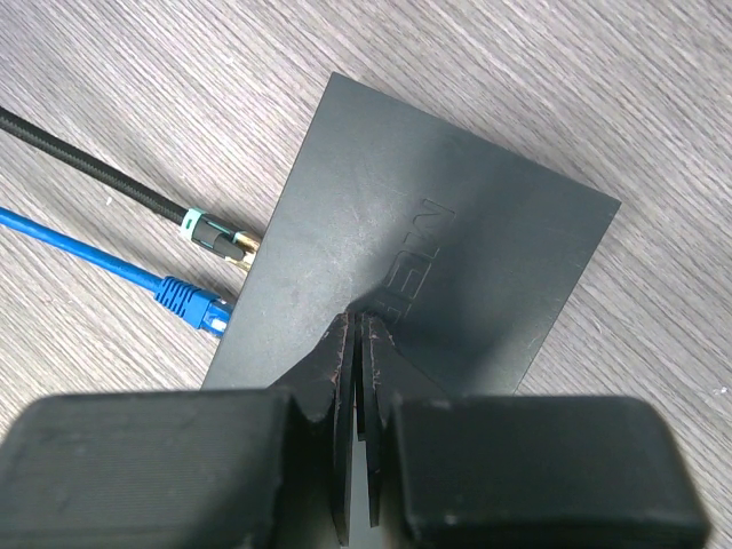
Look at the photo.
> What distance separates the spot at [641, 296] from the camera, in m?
0.161 meters
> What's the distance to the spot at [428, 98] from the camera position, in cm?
16.3 centimeters
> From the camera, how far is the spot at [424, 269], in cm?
14.6 centimeters
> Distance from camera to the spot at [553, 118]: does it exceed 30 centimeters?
no
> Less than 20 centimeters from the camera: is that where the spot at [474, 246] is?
yes
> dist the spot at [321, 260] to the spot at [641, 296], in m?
0.116 meters
